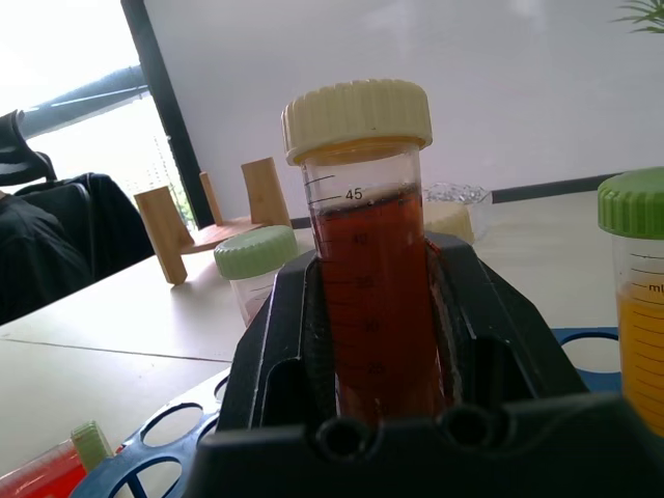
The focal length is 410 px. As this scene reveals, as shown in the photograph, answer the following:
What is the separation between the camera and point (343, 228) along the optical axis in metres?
0.080

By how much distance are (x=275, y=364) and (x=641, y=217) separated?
98 millimetres

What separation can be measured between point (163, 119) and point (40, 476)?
2.655 feet

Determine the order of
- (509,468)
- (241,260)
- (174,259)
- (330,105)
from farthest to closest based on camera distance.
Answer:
(174,259), (241,260), (330,105), (509,468)

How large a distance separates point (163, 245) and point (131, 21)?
1.881ft

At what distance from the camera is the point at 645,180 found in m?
0.108

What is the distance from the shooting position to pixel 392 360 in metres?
0.086

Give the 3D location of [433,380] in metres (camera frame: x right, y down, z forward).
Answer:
(0.024, 0.030, 0.092)

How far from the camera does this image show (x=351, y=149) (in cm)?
7.8

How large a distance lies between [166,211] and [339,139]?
1.717 feet

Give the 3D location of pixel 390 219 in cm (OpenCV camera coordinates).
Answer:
(1.3, -0.6, 7.9)

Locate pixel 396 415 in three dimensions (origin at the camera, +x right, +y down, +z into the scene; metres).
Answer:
(0.016, 0.036, 0.089)

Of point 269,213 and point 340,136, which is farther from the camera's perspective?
point 269,213

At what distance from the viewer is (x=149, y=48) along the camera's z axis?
845 mm

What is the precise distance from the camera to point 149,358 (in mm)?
338

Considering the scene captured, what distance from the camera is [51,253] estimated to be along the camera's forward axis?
101.1cm

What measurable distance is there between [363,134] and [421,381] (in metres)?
0.054

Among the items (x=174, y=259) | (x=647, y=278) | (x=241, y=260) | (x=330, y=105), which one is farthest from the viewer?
(x=174, y=259)

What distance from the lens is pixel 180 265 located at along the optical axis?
54.5 cm

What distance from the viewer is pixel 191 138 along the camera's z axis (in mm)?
881

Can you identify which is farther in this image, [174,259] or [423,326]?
[174,259]

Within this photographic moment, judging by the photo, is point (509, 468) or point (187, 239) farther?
point (187, 239)
